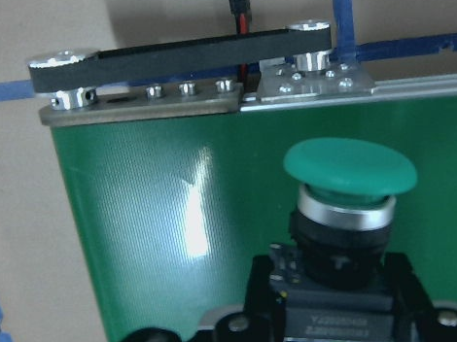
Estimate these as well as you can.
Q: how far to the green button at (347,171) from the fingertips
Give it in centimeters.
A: 5.5 centimeters from the fingertips.
